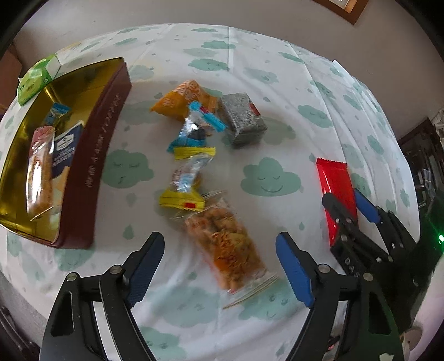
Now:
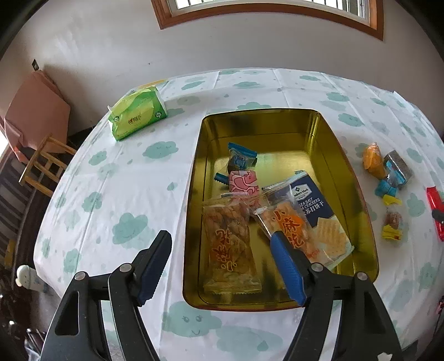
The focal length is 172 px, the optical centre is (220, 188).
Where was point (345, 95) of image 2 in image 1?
[235, 44]
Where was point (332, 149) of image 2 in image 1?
[111, 95]
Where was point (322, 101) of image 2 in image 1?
[187, 49]
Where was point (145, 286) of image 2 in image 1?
on the gripper
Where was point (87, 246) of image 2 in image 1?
out of view
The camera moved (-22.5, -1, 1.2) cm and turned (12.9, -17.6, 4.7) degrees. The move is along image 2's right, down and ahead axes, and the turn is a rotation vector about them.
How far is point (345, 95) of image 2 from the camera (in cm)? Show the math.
In image 1: (235, 44)
Lens distortion: too large to triangulate
Depth by eye ≈ 31.0 cm
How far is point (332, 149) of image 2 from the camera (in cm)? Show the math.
In image 1: (111, 95)
Lens distortion: too large to triangulate
Depth by eye ≈ 18.6 cm
